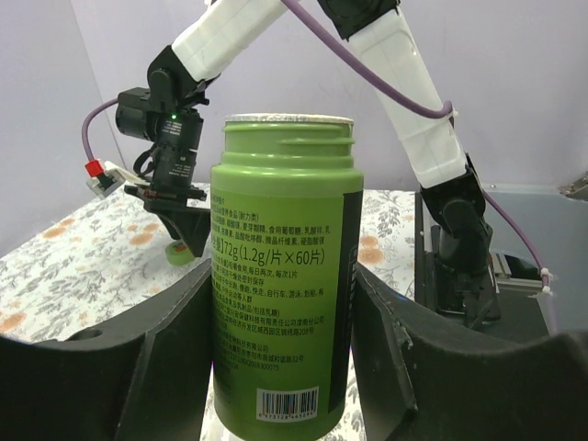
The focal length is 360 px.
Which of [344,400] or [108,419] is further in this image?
[344,400]

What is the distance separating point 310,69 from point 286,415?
692 mm

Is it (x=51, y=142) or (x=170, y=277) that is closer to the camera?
(x=170, y=277)

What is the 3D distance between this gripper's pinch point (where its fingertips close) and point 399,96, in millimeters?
273

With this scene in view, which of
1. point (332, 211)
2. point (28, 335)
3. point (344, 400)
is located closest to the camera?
point (332, 211)

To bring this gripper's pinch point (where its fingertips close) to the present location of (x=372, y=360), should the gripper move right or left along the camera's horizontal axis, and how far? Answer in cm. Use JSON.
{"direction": "right", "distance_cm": 2.5}

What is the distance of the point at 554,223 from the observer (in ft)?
1.871

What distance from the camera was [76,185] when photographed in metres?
0.816

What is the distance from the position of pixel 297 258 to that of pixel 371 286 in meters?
0.026

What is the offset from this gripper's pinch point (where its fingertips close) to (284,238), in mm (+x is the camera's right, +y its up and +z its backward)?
(1, 14, 52)

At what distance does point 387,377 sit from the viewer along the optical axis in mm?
84

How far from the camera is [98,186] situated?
464 millimetres

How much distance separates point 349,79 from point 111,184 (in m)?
0.469

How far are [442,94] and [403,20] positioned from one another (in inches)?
13.72

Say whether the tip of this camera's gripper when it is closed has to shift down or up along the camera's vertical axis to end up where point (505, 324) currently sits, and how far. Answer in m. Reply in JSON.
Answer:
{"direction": "down", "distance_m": 0.096}

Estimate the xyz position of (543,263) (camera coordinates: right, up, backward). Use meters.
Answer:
(0.353, -0.054, -0.490)

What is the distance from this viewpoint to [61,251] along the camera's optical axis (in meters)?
0.640

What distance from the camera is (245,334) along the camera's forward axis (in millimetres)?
106

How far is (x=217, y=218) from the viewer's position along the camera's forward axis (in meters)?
0.108

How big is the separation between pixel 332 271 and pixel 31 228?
31.95 inches

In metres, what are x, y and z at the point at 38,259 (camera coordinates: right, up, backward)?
(-0.434, -0.062, -0.622)

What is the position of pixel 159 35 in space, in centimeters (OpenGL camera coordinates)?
(-26.8, 39.7, -75.2)

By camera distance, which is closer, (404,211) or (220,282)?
(220,282)

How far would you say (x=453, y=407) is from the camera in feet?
0.186

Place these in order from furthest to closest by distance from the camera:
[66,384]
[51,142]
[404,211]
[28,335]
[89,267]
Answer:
[51,142] > [404,211] > [89,267] > [28,335] > [66,384]

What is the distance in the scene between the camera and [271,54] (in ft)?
2.316

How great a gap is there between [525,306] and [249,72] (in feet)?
2.058
